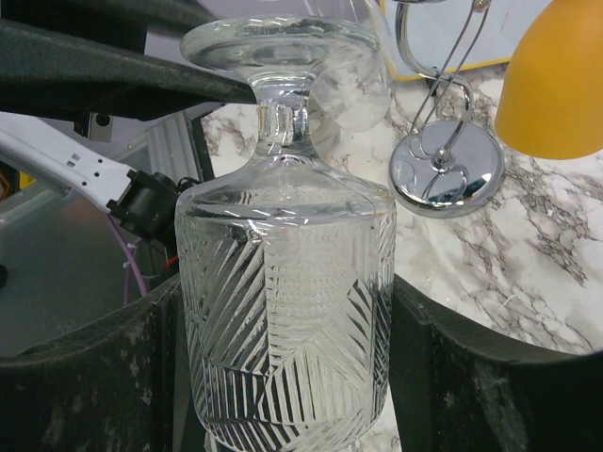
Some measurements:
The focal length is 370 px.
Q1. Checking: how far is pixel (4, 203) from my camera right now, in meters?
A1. The depth is 0.830 m.

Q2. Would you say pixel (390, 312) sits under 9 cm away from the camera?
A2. no

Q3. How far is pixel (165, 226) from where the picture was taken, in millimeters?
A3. It's about 527 mm away.

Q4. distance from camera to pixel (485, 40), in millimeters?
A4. The camera is 513 mm from pixel (485, 40).

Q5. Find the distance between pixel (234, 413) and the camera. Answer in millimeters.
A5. Depth: 97 mm.

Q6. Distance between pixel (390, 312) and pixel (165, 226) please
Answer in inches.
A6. They're about 18.6 in apart.

